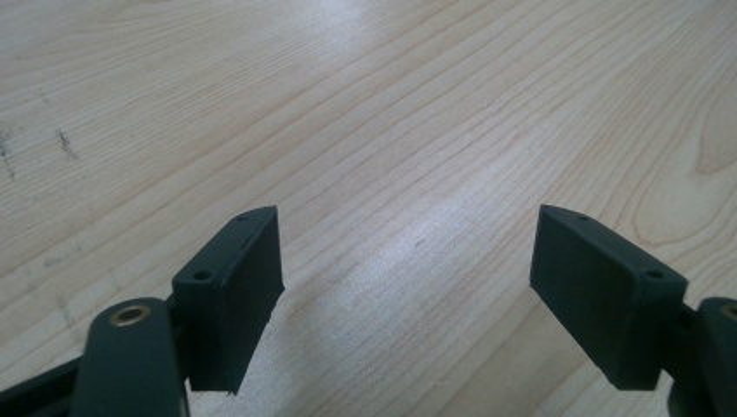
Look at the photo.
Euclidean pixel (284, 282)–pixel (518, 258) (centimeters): 8
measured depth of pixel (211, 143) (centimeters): 16
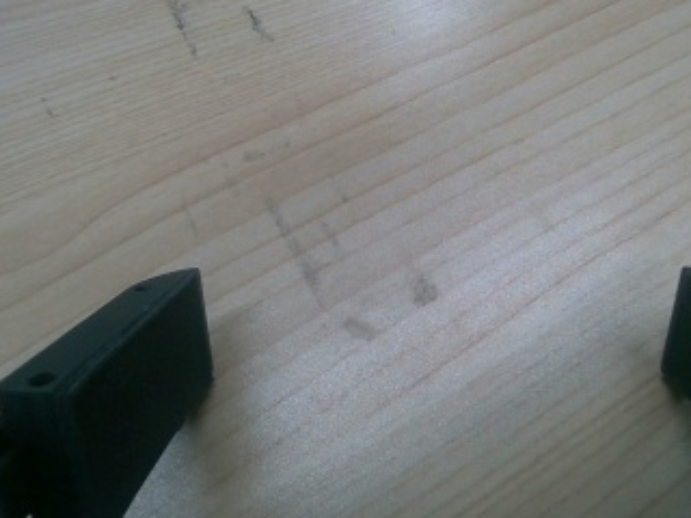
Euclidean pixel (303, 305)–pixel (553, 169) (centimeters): 8
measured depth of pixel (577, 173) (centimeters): 12
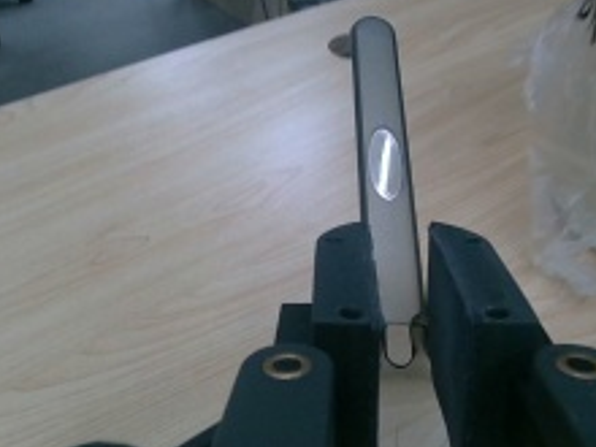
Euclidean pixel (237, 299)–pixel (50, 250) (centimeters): 11
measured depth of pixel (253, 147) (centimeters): 38
